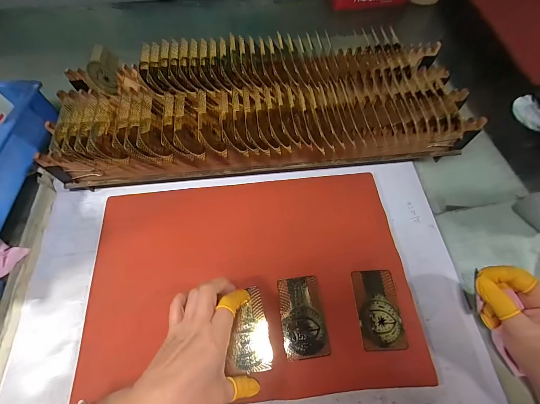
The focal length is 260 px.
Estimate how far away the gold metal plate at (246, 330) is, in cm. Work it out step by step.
Opposite edges: (249, 287), (249, 374)
Physical size ≈ 9.9 cm
Size in the image = 374 - 287 = 87 px
Depth = focal length × physical size / size in the image = 260 × 9.9 / 87 = 29.6 cm
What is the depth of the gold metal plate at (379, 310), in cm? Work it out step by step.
Opposite edges: (372, 270), (386, 350)
Physical size ≈ 9.6 cm
Size in the image = √((386 - 372)² + (350 - 270)²) = 81 px
Depth = focal length × physical size / size in the image = 260 × 9.6 / 81 = 30.8 cm
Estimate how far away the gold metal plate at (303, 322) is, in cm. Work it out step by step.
Opposite edges: (297, 277), (308, 358)
Physical size ≈ 9.5 cm
Size in the image = √((308 - 297)² + (358 - 277)²) = 82 px
Depth = focal length × physical size / size in the image = 260 × 9.5 / 82 = 30.1 cm
